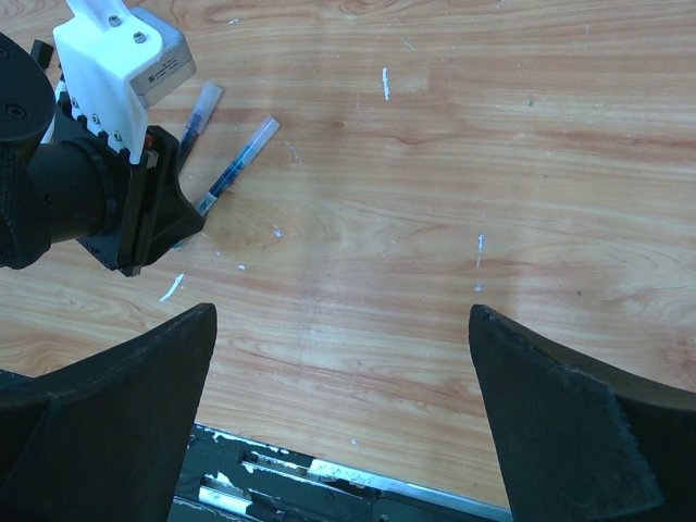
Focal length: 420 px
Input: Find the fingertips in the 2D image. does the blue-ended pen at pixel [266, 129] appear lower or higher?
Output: The blue-ended pen at pixel [266, 129] is higher in the 2D image.
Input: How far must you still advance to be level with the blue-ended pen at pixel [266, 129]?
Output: Around 22.9 cm forward.
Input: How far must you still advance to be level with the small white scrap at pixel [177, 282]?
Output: Around 14.3 cm forward.
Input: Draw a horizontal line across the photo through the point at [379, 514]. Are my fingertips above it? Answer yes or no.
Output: Yes.
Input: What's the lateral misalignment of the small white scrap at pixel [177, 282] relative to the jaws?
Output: Around 14.1 cm to the left.
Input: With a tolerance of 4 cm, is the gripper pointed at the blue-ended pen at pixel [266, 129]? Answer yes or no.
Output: No
